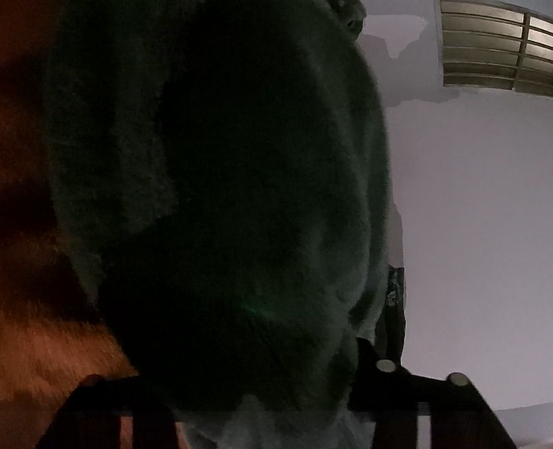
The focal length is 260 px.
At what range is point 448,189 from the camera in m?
0.84

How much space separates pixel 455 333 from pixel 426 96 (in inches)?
40.66

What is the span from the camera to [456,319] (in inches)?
26.68

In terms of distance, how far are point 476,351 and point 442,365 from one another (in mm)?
135

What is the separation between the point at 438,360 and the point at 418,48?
121.9 cm

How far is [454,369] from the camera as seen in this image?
611mm

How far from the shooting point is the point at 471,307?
66.3 cm

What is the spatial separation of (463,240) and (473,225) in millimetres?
74

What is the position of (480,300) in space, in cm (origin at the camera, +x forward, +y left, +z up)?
(65.5, -71.0, -24.3)

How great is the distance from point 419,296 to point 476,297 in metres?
0.23

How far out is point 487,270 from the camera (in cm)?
67.7

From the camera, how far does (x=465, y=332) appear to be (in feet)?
2.11

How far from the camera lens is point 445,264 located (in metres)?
0.76

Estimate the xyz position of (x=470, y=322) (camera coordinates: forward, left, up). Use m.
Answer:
(0.646, -0.667, -0.317)

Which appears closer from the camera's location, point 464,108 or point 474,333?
point 474,333

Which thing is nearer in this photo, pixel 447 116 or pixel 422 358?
pixel 422 358

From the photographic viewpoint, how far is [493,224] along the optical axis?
712mm

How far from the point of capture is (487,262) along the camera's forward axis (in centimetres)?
68.4

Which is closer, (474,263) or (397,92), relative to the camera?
(474,263)

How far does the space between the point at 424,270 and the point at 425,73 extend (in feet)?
2.84

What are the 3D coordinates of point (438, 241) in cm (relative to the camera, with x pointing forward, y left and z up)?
(80.4, -59.0, -5.1)
